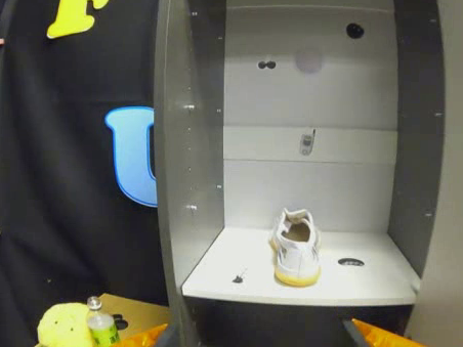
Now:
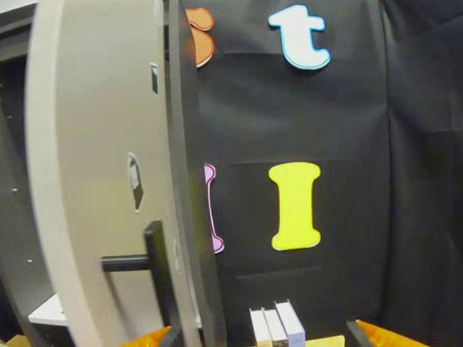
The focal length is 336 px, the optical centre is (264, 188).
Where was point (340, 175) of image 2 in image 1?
out of view
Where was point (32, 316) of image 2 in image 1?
[195, 284]
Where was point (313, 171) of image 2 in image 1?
out of view
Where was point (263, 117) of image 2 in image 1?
hidden
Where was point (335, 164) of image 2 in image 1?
out of view
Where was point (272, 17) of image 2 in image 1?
out of view
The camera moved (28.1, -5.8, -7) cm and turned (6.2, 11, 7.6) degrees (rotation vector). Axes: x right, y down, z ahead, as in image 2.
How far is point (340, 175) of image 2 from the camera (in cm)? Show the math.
Same point in image 1: out of view, so can't triangulate
Estimated depth ≈ 89.8 cm
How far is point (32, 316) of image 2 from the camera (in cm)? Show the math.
Same point in image 1: (195, 284)
Lens distortion: too large to triangulate
Estimated depth ≈ 47.8 cm
